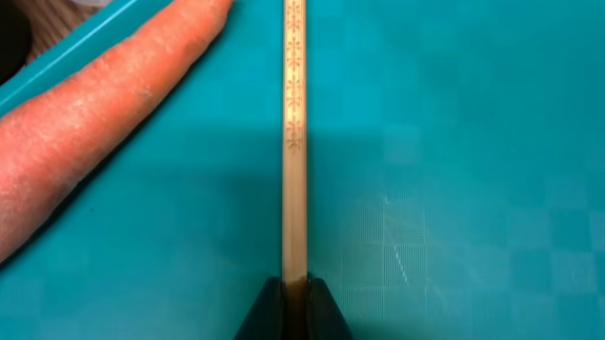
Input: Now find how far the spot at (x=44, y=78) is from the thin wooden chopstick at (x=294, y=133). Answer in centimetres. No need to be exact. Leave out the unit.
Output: 7
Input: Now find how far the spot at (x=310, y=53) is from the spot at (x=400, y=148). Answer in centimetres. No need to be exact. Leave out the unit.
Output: 4
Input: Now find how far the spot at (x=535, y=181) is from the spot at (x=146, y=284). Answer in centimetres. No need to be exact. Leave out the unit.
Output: 12
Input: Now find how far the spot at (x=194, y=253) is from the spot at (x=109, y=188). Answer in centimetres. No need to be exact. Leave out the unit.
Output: 3
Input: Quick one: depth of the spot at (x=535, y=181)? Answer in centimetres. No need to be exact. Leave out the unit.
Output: 11
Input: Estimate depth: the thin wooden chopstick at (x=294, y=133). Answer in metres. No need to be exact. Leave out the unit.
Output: 0.10
